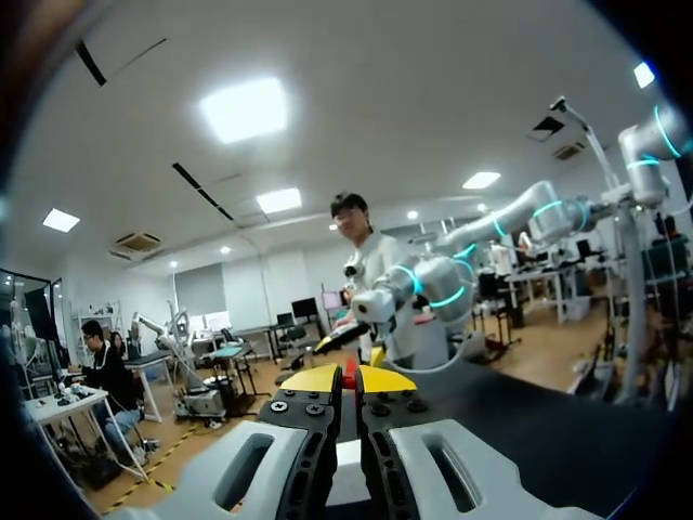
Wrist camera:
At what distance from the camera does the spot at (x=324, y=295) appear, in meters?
4.793 m or so.
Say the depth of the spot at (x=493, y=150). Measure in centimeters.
262.4 cm, roughly.
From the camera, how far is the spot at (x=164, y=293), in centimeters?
About 437.0 cm from the camera.
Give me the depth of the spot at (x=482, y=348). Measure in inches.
I'd estimate 88.4 in.
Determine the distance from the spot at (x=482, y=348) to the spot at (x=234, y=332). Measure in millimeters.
They're about 5036 mm apart.
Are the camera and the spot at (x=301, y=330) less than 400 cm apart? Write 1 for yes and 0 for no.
1
